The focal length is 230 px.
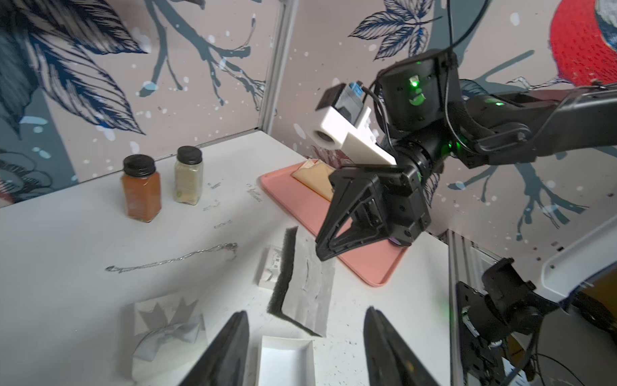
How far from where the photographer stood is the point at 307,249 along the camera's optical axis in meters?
0.197

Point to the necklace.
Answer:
(170, 260)

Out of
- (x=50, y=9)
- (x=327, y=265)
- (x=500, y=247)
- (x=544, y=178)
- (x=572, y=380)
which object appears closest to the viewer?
(x=327, y=265)

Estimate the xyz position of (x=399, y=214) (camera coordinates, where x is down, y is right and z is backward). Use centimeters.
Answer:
(1.9, 8.8, -22.1)

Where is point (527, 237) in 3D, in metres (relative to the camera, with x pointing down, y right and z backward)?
(0.116, 0.607, -0.634)

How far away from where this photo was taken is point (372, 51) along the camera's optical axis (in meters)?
0.629

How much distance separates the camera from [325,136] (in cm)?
21.0

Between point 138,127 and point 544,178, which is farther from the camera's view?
point 544,178

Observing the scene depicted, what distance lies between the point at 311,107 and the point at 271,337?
2.174 feet

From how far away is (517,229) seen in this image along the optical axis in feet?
2.090

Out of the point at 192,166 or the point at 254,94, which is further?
the point at 254,94

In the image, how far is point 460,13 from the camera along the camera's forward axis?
20.34 inches

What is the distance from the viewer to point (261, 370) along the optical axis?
0.296 meters

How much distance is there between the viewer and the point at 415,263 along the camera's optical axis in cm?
55.3

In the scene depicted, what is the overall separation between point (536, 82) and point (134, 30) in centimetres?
83.5

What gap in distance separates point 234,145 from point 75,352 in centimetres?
53.9

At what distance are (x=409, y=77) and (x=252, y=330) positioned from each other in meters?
0.360

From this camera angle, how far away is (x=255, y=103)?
2.642 ft
